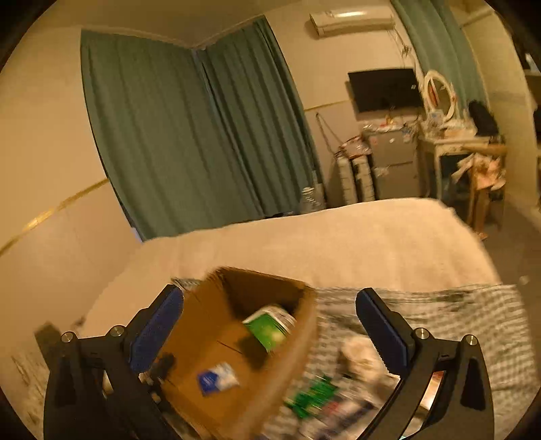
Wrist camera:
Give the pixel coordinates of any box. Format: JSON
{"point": [203, 325]}
